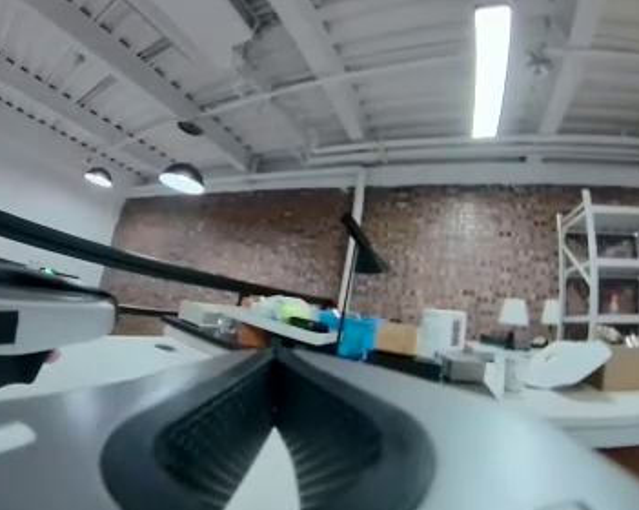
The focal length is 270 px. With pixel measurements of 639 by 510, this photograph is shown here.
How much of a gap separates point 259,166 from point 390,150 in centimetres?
220.2

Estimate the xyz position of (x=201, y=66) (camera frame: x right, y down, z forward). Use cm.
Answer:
(-118.9, -195.9, 227.5)

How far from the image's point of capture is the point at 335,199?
346.3cm

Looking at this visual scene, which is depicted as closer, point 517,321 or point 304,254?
point 517,321

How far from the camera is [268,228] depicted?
376.8 cm

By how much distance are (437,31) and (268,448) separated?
2596 mm

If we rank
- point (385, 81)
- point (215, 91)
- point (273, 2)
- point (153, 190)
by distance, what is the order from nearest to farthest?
point (273, 2) < point (385, 81) < point (215, 91) < point (153, 190)

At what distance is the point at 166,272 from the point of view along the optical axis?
1117 mm

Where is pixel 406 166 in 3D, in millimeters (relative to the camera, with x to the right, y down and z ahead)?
(1064, -1029, 3157)

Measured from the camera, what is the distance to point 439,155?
9.250 ft

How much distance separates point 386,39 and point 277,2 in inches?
38.05

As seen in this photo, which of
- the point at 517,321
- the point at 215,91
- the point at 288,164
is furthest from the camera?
the point at 288,164

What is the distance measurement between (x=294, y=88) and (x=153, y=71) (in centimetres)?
173.7

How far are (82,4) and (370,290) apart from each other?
4.12 m

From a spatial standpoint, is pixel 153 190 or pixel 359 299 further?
pixel 153 190

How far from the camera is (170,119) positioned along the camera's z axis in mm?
3207

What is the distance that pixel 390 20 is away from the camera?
166.9cm

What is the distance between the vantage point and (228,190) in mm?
4260

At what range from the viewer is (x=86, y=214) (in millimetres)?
4371

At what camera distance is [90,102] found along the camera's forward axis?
2.83m

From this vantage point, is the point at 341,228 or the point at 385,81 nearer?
the point at 385,81

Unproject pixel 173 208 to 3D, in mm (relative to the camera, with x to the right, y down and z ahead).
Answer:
(-2783, -857, 4731)

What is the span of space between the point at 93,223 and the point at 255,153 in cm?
385.1
